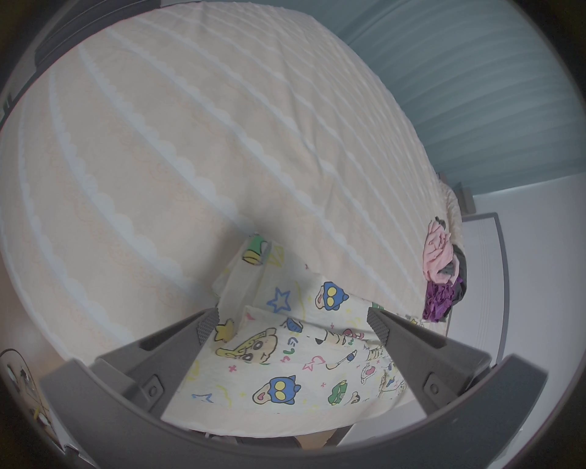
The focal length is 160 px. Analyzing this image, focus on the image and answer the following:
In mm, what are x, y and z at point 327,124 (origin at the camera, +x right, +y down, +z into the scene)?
(64, -201, 249)

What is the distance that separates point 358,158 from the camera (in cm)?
28.2

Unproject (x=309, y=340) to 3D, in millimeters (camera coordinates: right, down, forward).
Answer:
(17, 104, 137)

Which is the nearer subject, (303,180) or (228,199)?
(228,199)

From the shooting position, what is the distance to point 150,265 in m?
0.105

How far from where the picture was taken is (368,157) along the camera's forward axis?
1.004 feet

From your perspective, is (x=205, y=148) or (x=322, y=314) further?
(x=322, y=314)

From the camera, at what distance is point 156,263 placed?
0.108 meters

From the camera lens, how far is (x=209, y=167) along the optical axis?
0.141m

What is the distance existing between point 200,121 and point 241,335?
0.695 feet

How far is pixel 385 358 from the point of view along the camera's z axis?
229 millimetres

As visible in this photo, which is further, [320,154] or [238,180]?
[320,154]

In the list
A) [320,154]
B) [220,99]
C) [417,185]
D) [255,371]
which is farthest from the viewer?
[417,185]

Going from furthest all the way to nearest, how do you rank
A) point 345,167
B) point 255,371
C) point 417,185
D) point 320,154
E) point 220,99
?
point 417,185, point 345,167, point 320,154, point 220,99, point 255,371

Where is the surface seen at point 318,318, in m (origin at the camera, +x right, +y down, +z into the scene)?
(0.031, 0.099, 0.172)

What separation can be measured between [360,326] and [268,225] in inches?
8.33

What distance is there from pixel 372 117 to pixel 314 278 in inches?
19.63

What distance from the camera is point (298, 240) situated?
0.184 metres

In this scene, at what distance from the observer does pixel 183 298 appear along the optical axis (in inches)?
4.56

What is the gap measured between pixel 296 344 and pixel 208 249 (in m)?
0.119

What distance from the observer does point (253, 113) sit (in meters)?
0.174

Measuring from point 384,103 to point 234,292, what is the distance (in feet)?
2.706

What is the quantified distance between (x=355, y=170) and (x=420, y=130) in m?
1.331
